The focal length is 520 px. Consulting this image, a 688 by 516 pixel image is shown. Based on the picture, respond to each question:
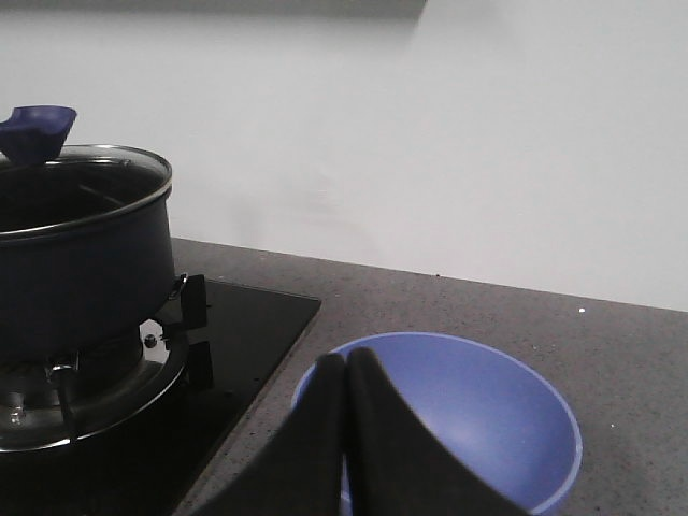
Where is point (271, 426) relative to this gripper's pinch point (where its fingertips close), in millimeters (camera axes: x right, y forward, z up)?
(-54, 252, -93)

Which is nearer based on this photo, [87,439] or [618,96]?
[87,439]

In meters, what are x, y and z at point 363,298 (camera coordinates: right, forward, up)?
(0.016, 0.541, -0.053)

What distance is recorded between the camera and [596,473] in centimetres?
33.5

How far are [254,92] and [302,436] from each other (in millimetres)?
538

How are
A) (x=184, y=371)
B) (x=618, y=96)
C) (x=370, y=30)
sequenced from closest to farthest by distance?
1. (x=184, y=371)
2. (x=618, y=96)
3. (x=370, y=30)

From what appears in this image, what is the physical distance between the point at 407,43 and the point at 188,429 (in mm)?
388

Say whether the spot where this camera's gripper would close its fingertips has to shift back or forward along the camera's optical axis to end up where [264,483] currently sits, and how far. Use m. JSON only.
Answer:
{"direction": "back", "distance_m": 0.050}

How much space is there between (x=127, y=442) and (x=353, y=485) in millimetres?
314

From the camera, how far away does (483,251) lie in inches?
22.20

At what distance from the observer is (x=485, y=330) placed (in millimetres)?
489

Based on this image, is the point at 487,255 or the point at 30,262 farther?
the point at 487,255

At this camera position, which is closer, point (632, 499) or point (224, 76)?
point (632, 499)

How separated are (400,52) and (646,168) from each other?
25.3 centimetres

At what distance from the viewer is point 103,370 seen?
0.372 m

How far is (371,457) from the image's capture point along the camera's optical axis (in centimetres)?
7.3

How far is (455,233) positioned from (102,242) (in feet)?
1.188

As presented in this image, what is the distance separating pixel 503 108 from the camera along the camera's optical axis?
0.503m

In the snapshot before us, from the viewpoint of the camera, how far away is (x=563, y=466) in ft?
0.827

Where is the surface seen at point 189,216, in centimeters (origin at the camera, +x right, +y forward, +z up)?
(-19.8, 65.9, 3.8)

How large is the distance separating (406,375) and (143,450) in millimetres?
176

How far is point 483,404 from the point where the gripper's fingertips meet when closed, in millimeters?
240

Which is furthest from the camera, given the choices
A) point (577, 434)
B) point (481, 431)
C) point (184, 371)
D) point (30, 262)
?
point (184, 371)

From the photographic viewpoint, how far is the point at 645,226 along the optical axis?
1.659 ft

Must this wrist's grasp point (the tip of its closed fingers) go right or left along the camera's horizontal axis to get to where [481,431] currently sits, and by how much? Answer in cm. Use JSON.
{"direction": "right", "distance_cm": 8.2}

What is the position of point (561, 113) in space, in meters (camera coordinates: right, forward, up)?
(0.197, 0.489, 0.123)

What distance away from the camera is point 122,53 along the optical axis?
60.1 cm
